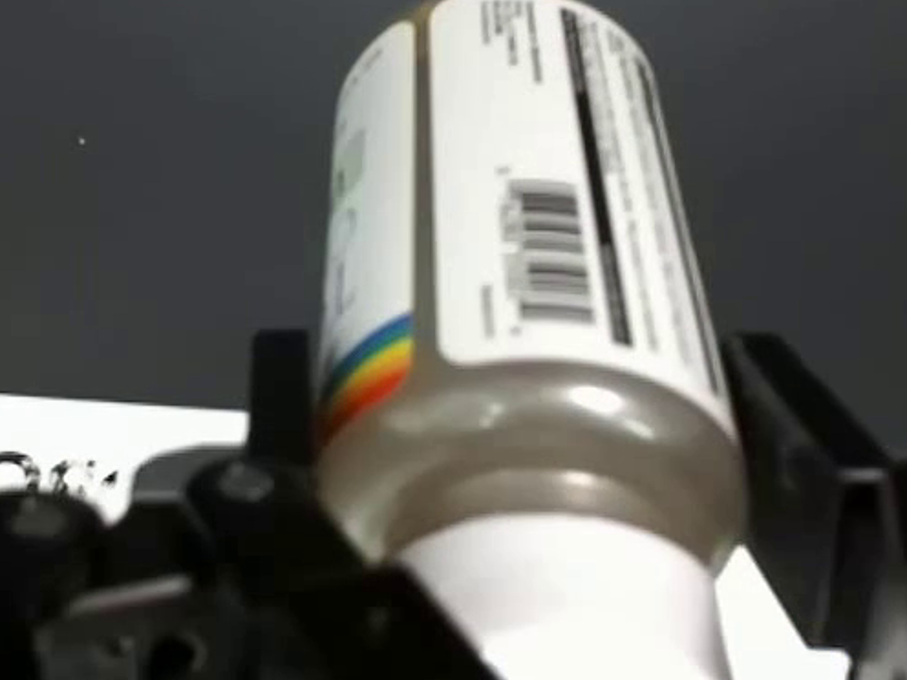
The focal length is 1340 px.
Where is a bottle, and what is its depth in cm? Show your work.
Location: (531, 468)
Edges: (319, 348), (714, 348)
Size in the image = 714 - 319 = 395 px
Actual size ≈ 4.4 cm
Distance from the camera = focal length · actual size / size in the image = 1340 · 4.4 / 395 = 14.9 cm
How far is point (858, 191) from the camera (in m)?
0.40
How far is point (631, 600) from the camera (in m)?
0.12
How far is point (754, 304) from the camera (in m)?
0.43
